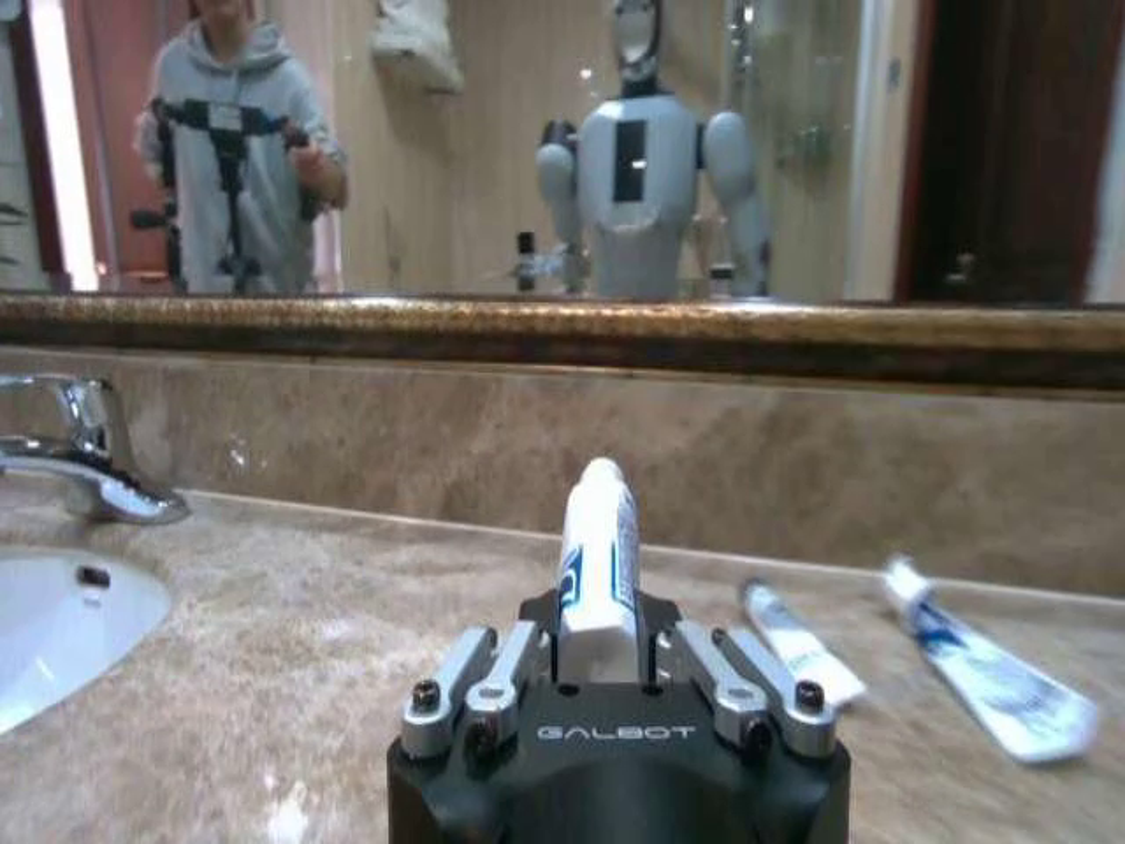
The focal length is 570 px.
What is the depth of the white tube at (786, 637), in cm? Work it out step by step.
Real size ≈ 10.1 cm
Endpoints: (744, 595), (849, 701)
Apparent size = sqrt((849 - 744)^2 + (701 - 595)^2) = 149 px
Distance from the camera = focal length * real size / apparent size = 570 * 10.1 / 149 = 38.6 cm
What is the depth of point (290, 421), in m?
0.639
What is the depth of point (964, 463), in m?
0.479
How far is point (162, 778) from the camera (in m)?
0.308
